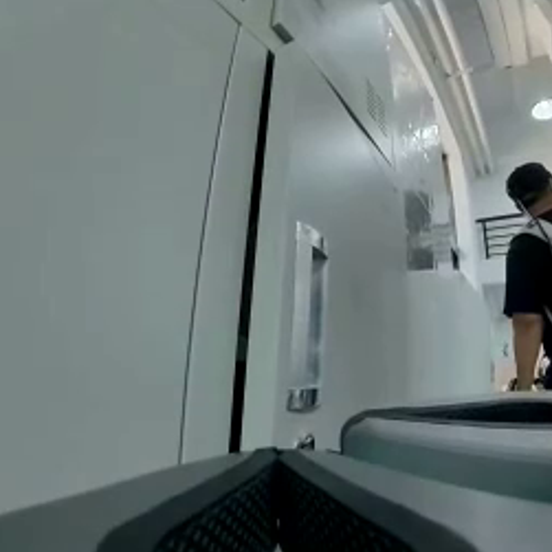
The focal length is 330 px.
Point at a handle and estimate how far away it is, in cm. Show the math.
Pixel: (311, 251)
Opposite edges: (303, 412), (313, 230)
Size in pixels = √((313 − 303)² + (412 − 230)²) = 182 px
True size ≈ 13.1 cm
Depth = focal length × true size / size in pixels = 330 × 13.1 / 182 = 23.8 cm
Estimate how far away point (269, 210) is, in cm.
20.7
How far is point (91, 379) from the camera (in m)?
0.116
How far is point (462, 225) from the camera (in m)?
4.716
